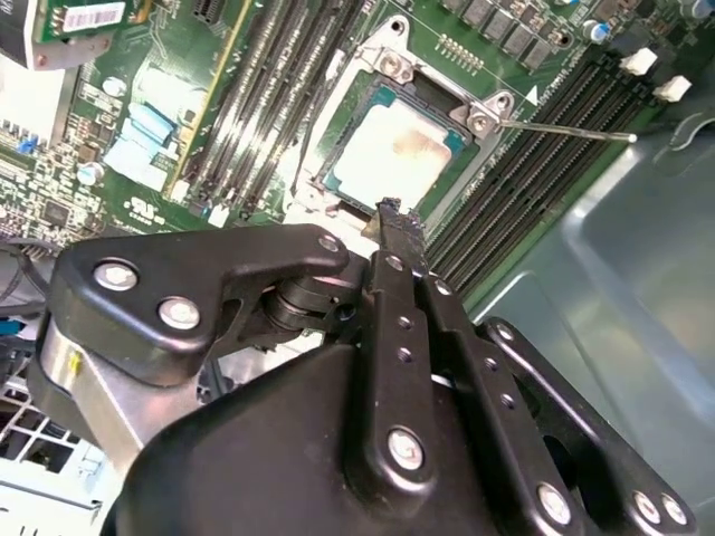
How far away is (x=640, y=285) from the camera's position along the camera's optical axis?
0.557 feet

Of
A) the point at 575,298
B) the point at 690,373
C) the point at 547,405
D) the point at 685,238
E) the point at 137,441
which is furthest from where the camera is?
the point at 575,298

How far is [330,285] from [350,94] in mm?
112

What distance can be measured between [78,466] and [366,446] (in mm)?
237

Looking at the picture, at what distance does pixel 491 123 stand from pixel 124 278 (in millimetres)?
168

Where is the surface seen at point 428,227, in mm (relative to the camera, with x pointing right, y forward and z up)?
(37, 226, 20)

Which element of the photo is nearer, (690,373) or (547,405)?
(547,405)

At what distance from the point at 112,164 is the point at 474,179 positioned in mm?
168

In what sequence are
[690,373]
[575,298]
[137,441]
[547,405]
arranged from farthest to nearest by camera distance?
[575,298]
[690,373]
[547,405]
[137,441]

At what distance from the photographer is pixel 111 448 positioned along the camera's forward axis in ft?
0.22

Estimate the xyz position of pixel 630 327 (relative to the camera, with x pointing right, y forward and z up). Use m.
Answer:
(0.103, 0.165, -0.023)

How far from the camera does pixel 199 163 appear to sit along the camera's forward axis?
0.20 meters

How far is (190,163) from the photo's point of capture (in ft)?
0.62

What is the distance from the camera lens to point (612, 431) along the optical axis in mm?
98

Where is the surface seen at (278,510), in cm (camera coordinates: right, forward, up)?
(-0.9, 5.4, -3.0)

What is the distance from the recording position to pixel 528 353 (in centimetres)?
11.5

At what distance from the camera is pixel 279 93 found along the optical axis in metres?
0.19

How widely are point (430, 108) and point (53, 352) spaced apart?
166 mm

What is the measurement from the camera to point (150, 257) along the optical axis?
78mm

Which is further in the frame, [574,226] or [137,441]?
[574,226]

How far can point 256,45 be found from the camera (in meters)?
0.18

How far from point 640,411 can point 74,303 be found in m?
0.17

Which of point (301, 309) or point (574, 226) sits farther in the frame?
point (574, 226)
